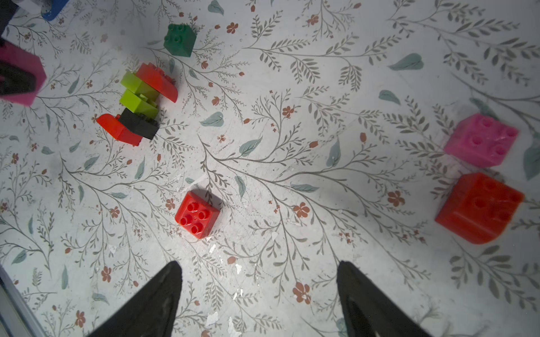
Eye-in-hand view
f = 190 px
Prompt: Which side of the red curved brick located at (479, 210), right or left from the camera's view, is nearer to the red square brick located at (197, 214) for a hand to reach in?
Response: Left.

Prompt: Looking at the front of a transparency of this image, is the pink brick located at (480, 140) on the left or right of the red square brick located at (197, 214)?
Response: Right.

